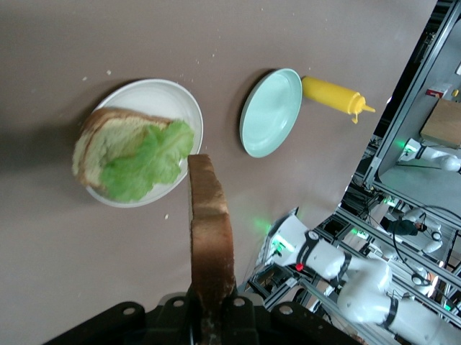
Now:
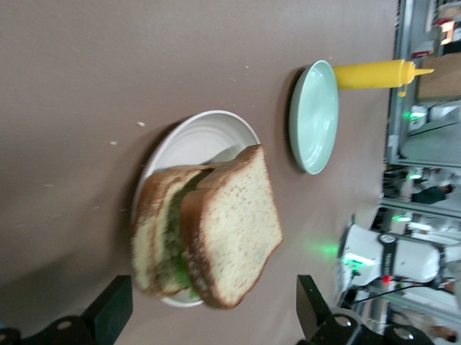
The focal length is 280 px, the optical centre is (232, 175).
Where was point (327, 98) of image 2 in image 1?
[291, 101]
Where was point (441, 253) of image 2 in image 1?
[347, 260]
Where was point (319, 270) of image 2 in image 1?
[244, 237]
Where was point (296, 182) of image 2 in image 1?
[238, 158]
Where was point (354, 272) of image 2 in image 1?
[276, 251]
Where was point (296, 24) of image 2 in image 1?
[277, 33]
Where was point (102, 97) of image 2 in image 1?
[84, 47]
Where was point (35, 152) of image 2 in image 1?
[30, 68]
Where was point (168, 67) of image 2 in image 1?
[142, 39]
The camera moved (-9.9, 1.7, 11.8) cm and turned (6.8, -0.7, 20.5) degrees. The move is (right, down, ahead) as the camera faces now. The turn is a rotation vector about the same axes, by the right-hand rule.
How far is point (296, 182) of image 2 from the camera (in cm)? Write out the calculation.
Match in image 1: (238, 158)
Lens distortion: small
Corrected for the turn = (238, 158) rotated by (-6.8, 0.7, -20.5) degrees = (241, 189)
Shift in x = 241 − 296 = -55 px
Pixels from centre = 241 − 232 = 9 px
Depth = (focal length × move right − pixels from centre × move ahead) ÷ shift = (280 × (-9.9) − 9 × 11.8) ÷ (-55) = (-2772 − 106.2) ÷ (-55) = -2878.2 ÷ (-55) = 52.3 cm
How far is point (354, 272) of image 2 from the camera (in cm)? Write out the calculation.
Match in image 1: (276, 251)
Lens distortion: small
Corrected for the turn = (276, 251) rotated by (-6.8, 0.7, -20.5) degrees = (312, 266)
Shift in x = 312 − 354 = -42 px
Pixels from centre = 312 − 232 = 80 px
Depth = (focal length × move right − pixels from centre × move ahead) ÷ shift = (280 × (-9.9) − 80 × 11.8) ÷ (-42) = (-2772 − 944) ÷ (-42) = -3716 ÷ (-42) = 88.5 cm
